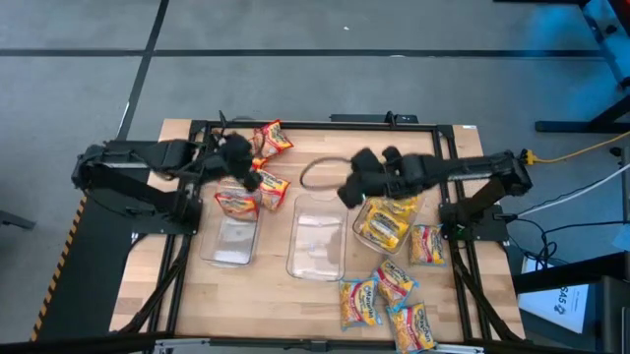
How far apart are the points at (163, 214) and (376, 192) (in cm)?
63.2
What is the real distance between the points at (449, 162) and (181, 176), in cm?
53.7
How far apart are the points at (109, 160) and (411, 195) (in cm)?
61.3
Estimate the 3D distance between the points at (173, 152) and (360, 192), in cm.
37.9
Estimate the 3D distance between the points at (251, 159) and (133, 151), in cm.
27.4
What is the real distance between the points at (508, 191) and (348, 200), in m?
0.340
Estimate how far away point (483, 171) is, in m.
0.614
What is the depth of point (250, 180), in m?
0.751
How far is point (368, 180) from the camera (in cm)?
61.6
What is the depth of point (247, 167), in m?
0.772
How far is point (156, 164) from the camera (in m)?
0.617
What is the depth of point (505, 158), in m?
0.624
